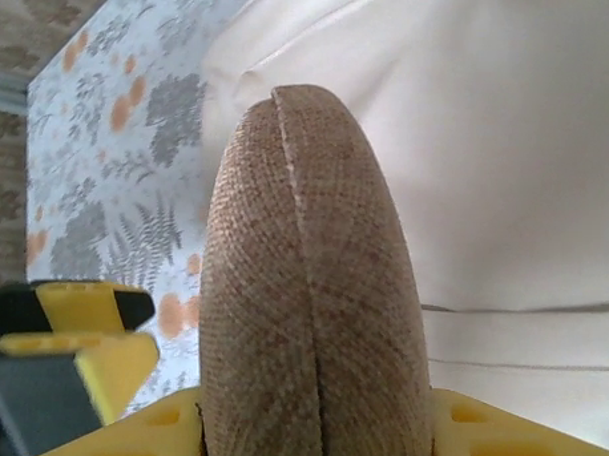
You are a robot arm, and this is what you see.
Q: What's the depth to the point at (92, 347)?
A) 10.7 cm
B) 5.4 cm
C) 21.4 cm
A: C
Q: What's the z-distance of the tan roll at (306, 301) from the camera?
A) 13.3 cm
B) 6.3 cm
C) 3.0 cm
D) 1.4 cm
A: B
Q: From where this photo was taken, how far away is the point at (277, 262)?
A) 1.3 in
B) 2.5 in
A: B
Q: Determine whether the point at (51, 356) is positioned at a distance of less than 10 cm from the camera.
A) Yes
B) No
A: B
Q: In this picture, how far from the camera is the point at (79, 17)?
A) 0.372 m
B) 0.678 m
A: B
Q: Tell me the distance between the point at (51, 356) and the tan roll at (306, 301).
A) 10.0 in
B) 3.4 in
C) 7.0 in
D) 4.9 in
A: C
